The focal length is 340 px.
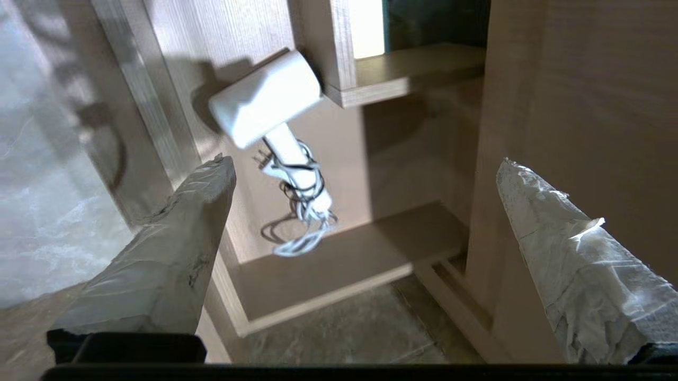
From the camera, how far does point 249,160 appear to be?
46.1cm

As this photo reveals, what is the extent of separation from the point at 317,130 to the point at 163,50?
0.673 feet

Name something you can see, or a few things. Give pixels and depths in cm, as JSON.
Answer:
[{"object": "dryer", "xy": [264, 98], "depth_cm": 38.6}]

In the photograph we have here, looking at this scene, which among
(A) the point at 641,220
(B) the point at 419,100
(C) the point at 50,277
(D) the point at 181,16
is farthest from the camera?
(C) the point at 50,277

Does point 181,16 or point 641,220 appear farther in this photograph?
point 181,16

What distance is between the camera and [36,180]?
614 mm

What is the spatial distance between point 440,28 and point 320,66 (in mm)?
213

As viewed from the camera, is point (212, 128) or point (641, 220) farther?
point (212, 128)

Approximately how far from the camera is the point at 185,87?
1.289 feet

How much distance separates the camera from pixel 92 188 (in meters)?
0.654

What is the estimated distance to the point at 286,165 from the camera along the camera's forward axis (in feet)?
1.533

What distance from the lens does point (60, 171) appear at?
0.622m

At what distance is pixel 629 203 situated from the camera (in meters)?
0.241

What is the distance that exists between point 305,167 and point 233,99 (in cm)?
13.5

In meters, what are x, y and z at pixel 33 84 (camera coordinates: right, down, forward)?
(-0.497, -0.177, 0.551)

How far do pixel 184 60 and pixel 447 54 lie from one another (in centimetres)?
31.7

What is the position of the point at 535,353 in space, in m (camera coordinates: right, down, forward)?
(0.222, 0.182, 0.382)

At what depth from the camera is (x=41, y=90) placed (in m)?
0.561
